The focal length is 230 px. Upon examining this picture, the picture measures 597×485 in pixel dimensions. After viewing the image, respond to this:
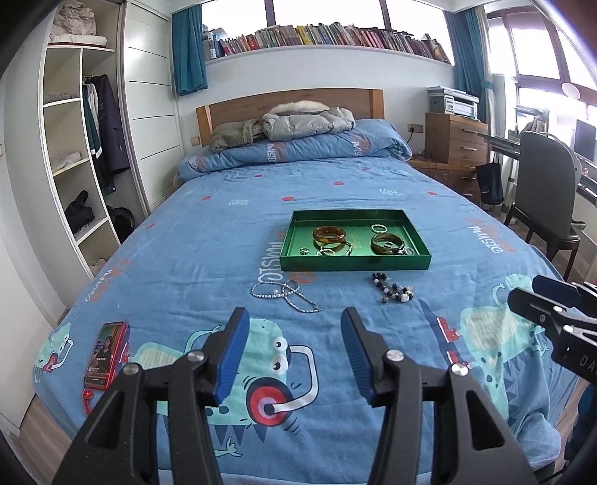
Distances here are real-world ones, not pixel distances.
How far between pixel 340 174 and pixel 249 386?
95.6cm

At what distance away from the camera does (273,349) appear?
304 mm

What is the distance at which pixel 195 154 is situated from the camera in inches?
53.28

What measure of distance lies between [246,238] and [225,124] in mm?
1204

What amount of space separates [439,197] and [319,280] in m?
0.641

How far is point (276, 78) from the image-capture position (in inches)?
57.48

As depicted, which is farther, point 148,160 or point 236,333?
point 148,160

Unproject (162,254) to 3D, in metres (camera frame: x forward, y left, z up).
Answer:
(0.558, 0.366, -0.009)

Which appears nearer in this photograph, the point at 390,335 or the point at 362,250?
the point at 390,335

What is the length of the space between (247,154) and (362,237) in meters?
1.068

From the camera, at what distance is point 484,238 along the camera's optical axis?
1.527ft

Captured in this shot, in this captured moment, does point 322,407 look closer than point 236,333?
No

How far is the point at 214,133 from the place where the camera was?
1341 mm

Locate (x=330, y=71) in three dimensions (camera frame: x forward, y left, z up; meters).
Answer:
(1.425, -0.282, 1.458)

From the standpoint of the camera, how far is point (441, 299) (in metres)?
0.331

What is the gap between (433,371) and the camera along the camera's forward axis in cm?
6.8

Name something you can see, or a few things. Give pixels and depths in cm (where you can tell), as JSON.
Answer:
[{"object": "red phone", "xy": [105, 354]}, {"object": "dark beaded bracelet", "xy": [392, 289]}, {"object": "green tray", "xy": [355, 261], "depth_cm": 41.1}, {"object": "chair", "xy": [545, 202]}, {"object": "silver bead necklace", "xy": [286, 294]}]

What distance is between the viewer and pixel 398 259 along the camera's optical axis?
1.302 feet
